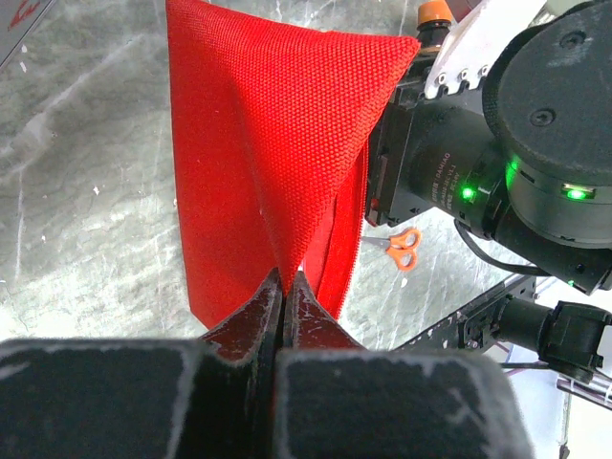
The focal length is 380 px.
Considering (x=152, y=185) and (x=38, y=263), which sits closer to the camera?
(x=38, y=263)

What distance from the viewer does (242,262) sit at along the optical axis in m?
0.17

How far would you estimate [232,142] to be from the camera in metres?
0.14

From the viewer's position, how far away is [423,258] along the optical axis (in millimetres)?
418

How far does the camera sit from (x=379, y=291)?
382 millimetres

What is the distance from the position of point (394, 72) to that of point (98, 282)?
20.9 cm

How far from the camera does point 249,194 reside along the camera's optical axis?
14.4 centimetres

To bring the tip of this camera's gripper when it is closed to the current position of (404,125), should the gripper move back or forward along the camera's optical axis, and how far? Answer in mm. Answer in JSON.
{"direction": "forward", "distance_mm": 45}

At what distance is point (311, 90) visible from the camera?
10.9cm

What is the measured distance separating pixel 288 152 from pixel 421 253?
0.34 meters

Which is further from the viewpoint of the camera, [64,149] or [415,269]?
[415,269]

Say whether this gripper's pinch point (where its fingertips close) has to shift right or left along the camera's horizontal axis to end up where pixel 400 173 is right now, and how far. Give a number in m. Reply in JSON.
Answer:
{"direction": "right", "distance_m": 0.052}

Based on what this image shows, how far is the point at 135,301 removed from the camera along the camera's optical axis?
0.797 ft

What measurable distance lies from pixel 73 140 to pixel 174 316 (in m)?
0.13

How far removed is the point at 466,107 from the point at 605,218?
0.382 ft

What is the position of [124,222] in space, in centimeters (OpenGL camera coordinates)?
(-11.2, 0.6, -23.2)

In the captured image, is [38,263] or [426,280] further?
[426,280]

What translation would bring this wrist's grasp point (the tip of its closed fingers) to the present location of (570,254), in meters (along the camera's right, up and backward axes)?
(0.114, 0.009, -0.012)

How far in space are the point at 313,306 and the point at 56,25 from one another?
0.691 ft

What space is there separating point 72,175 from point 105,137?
29 mm

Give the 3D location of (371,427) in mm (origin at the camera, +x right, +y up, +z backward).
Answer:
(5, -16, -30)

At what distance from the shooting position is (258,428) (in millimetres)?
65

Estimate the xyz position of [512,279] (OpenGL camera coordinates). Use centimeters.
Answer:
(31.2, -7.2, -56.0)

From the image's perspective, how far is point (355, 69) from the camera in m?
0.11

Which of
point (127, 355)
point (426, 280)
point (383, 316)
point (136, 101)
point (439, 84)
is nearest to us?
point (127, 355)

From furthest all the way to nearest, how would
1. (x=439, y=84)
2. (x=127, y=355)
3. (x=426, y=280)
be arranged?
(x=426, y=280) → (x=439, y=84) → (x=127, y=355)

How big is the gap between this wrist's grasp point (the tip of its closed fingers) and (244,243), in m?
0.03
